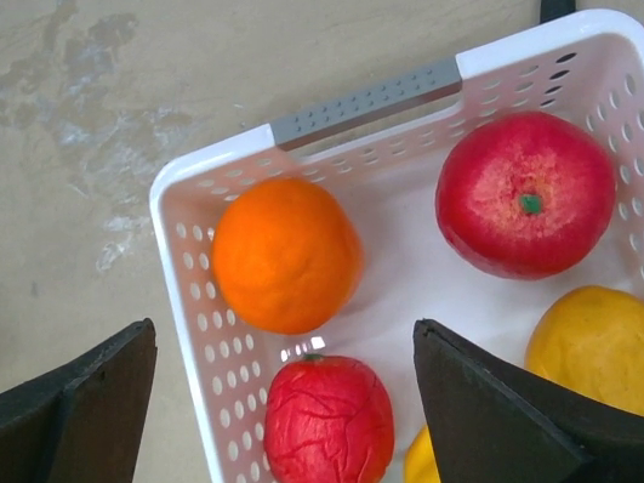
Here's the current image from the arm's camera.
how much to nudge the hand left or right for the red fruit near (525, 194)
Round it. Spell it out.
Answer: right by four inches
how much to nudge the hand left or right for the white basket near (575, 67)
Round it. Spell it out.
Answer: right by five inches
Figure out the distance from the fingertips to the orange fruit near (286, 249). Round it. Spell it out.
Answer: three inches
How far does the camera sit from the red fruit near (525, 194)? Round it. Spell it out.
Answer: eight inches
